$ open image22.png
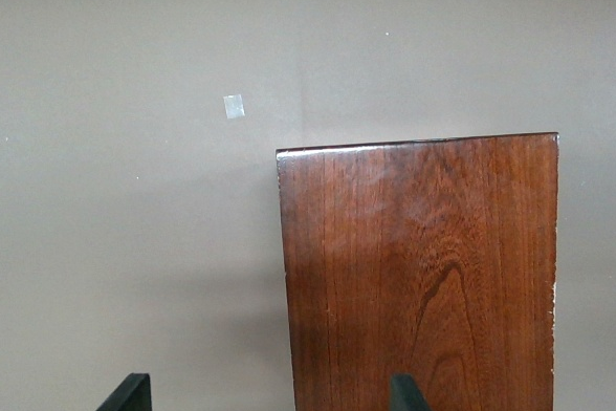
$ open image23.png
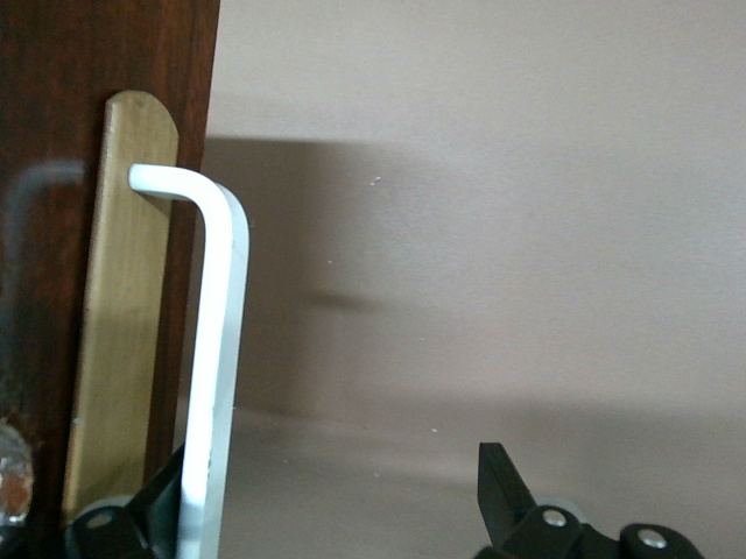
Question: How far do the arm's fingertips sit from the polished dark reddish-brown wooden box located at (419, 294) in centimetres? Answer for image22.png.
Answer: 24.9 cm

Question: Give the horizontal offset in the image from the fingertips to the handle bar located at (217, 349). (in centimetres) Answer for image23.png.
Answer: Left by 2.9 cm

